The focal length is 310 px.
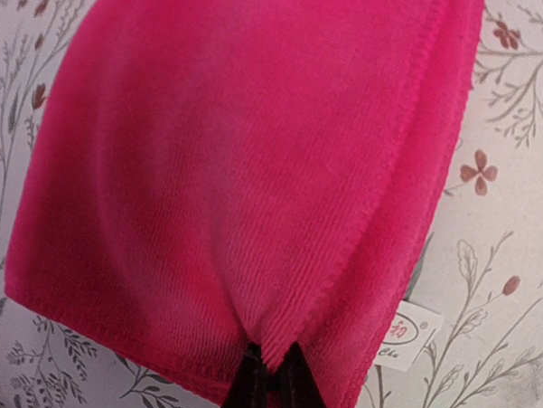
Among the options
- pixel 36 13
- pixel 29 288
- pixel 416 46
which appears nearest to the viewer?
pixel 416 46

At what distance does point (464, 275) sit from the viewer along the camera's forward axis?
0.088m

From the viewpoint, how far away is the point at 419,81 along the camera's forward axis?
0.077 m

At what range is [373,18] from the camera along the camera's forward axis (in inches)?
3.00

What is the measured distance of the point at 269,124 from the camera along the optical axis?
80 millimetres

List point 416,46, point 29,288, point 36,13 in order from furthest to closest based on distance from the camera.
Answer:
point 36,13 → point 29,288 → point 416,46

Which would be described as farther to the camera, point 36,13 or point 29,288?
point 36,13

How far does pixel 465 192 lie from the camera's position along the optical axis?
0.088m

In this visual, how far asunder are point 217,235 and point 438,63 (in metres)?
0.083

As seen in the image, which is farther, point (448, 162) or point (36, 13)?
point (36, 13)

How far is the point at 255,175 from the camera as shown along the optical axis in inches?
3.14

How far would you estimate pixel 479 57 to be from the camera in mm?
85

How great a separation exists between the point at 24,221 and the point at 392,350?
14.6 centimetres

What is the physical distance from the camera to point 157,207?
92 millimetres

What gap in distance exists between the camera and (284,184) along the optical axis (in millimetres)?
79

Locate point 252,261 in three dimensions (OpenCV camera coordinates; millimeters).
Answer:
(-5, 15, 80)

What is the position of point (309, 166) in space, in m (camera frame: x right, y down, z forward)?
(0.010, -0.009, 0.078)

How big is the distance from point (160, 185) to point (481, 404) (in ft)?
0.475

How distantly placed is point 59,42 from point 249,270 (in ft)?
0.538

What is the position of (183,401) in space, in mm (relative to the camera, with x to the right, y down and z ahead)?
(-38, 85, 111)

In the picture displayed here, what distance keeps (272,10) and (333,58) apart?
0.025 meters

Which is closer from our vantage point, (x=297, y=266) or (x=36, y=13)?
(x=297, y=266)

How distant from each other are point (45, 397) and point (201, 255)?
174mm
